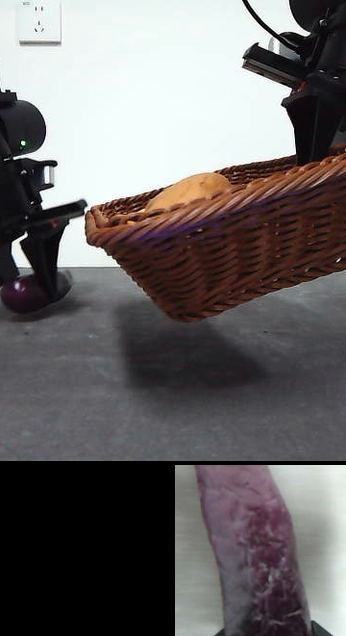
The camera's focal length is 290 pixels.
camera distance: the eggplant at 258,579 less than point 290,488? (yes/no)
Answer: yes
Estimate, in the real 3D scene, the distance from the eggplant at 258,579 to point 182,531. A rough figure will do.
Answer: 62mm
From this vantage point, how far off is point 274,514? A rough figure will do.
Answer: 108mm
